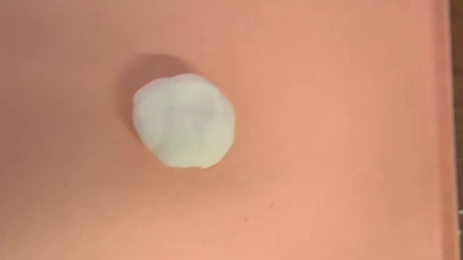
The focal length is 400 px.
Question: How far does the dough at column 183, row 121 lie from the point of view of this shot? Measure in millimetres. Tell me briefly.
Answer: Close to 186 mm.

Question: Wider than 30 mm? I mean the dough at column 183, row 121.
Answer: yep

